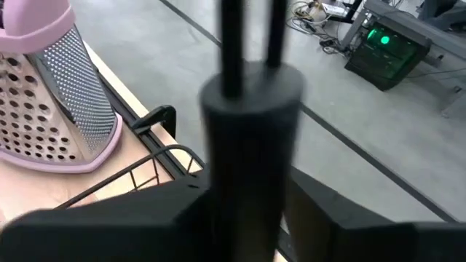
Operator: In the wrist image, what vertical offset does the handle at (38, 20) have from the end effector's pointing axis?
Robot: 7.4 cm up
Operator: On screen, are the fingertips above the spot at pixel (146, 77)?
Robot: No
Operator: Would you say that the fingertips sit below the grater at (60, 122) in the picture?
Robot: Yes
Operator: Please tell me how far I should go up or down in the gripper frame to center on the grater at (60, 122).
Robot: 2.8 cm down
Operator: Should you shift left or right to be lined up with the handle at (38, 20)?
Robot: Left
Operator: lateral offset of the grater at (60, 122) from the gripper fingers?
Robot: 20.6 cm left
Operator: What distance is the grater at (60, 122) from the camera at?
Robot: 26.4 cm
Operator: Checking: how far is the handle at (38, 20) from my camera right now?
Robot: 19.7 cm
